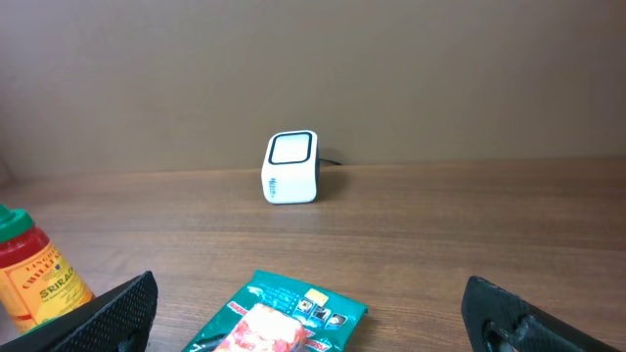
Which way would you flick the bottle at <44, 289>, left or right from the camera's view, to shrink its gap to the green pouch at <329, 314>? Right.
From the camera's view, does the bottle at <44, 289> add to the count of things on the gripper's left side? Yes.
